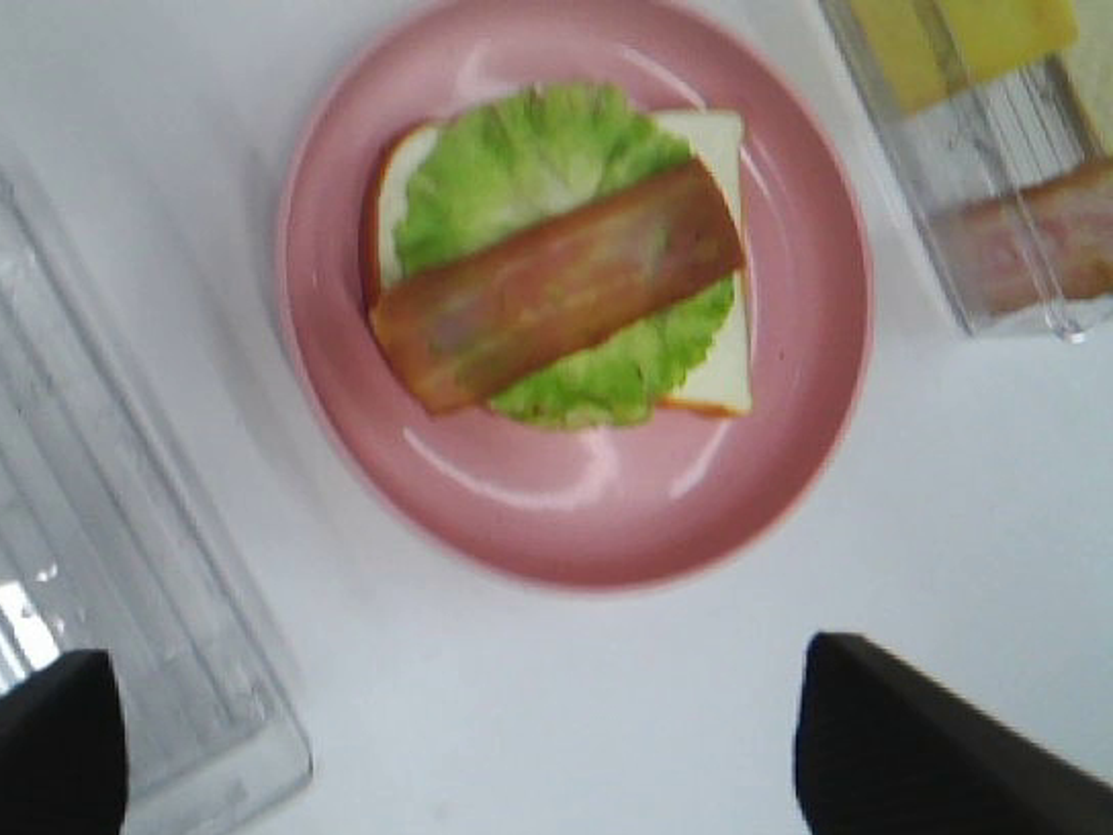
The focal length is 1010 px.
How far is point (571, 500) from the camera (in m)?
0.349
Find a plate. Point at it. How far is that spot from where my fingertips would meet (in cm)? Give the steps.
Where the fingertips would meet: pixel (454, 711), depth ≈ 12.1 cm
Plate: pixel (647, 502), depth ≈ 35.6 cm
Ahead = object depth - fingertip depth = 35.6 - 12.1 = 23.5 cm
Right of the fingertips ≈ 6.8 cm
Down from the fingertips ≈ -1.2 cm
Straight-line distance = √(ahead² + right² + down²) = √(23.5² + 6.8² + (-1.2)²) = 24.5 cm
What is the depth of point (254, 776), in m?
0.321
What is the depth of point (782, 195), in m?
0.365
